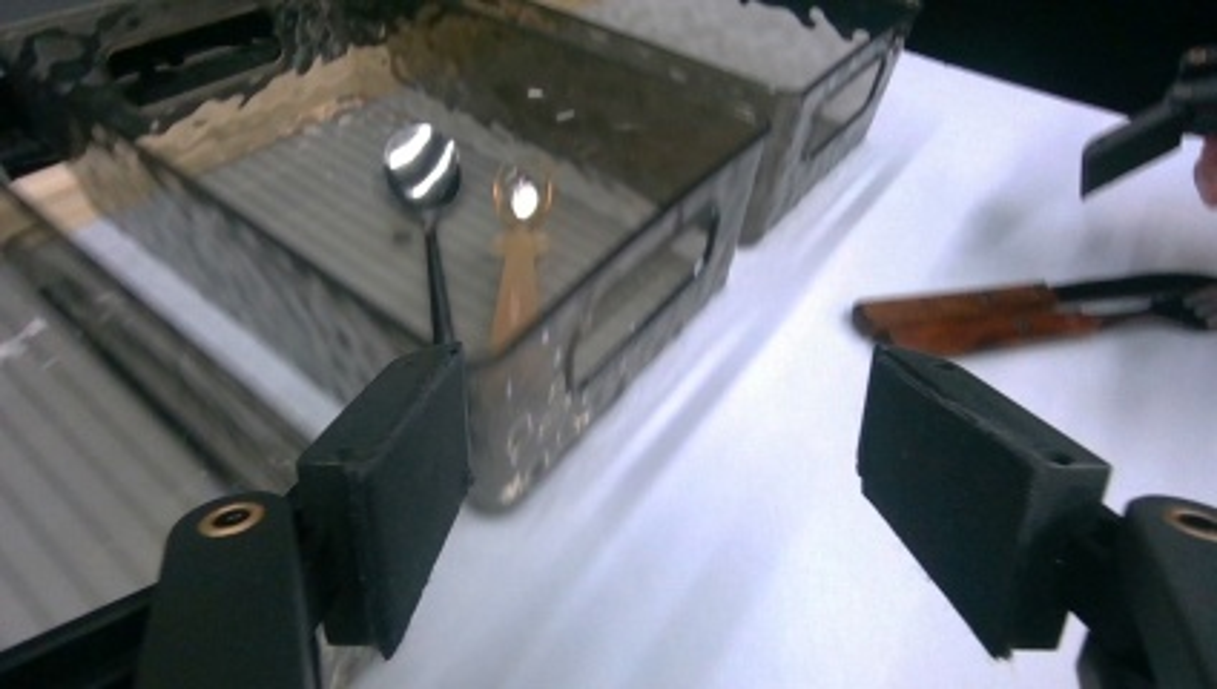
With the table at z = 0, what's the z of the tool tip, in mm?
About 99mm.

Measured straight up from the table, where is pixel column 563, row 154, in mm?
About 20mm.

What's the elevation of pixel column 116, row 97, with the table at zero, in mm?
About 38mm.

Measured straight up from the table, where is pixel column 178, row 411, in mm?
About 0mm.

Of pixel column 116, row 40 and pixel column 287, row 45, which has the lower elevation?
Pixel column 287, row 45.

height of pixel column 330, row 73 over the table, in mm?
About 16mm.

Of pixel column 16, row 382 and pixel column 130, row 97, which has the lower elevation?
Pixel column 16, row 382.

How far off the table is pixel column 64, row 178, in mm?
About 16mm.

